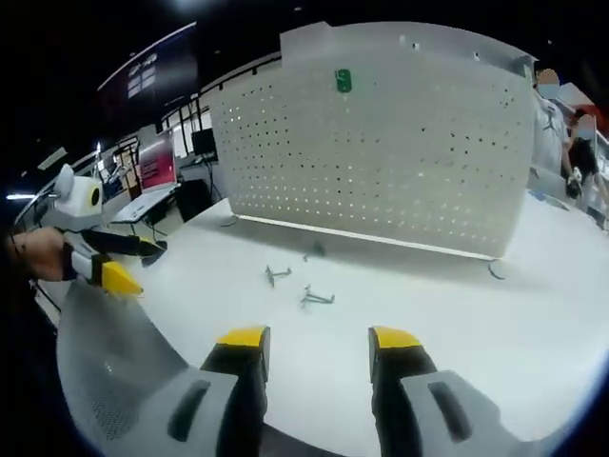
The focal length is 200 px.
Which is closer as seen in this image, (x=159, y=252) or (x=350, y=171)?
(x=350, y=171)

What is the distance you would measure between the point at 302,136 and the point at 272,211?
0.696 feet

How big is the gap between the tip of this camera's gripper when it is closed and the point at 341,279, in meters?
0.206

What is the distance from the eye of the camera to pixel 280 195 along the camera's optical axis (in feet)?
1.513

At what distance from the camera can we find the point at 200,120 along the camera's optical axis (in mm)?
4129

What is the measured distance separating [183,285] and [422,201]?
1.628ft

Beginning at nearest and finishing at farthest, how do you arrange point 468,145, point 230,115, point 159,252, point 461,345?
point 461,345 < point 468,145 < point 230,115 < point 159,252

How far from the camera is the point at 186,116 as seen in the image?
416.7 cm

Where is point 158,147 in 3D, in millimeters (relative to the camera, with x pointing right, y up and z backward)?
(-670, 366, -595)

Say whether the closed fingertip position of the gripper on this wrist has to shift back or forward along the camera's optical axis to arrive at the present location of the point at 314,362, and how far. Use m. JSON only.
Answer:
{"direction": "forward", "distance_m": 0.082}

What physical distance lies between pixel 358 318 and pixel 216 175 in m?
2.579

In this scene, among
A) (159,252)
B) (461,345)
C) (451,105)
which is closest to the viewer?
(461,345)

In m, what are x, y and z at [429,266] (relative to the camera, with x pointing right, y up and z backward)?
(0.208, -0.060, -0.326)

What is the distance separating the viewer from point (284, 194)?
1.491 feet

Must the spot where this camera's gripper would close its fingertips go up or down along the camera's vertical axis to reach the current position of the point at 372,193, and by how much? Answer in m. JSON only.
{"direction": "up", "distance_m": 0.130}

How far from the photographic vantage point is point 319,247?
1.361 feet

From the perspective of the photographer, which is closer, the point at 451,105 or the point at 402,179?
the point at 451,105

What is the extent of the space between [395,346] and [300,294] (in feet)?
0.805

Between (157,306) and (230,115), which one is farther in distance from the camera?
(230,115)

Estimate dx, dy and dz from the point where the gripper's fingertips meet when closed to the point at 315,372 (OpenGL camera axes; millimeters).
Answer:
(-13, -109, -69)

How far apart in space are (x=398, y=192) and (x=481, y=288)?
23.5cm

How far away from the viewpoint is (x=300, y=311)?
0.920 feet

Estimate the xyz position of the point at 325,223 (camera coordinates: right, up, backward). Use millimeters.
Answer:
(21, 23, -446)

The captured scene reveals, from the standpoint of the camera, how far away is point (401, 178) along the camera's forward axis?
322 millimetres

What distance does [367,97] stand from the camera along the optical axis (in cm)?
26.9

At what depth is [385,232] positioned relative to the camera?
1.287 feet

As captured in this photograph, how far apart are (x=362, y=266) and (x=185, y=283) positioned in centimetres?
35.8
